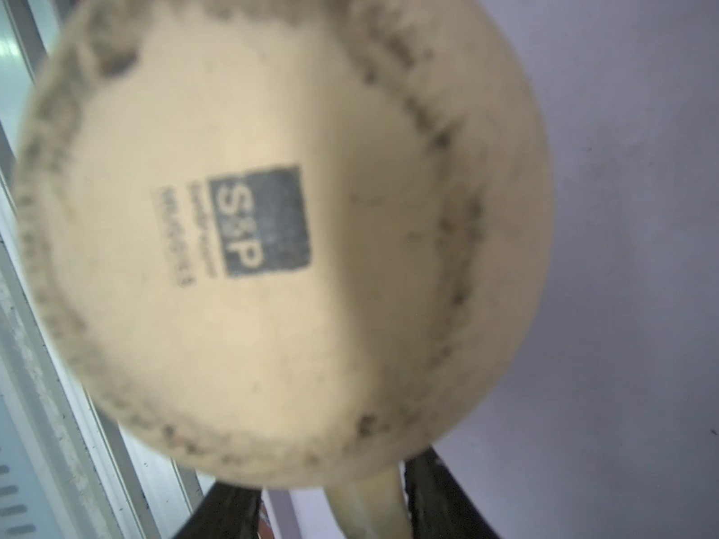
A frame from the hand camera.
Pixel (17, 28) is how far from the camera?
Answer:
around 10.8 cm
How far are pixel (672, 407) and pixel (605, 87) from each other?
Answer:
around 12.2 cm
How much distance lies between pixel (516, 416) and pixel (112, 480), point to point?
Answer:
around 19.2 cm
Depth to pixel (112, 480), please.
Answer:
around 13.7 cm
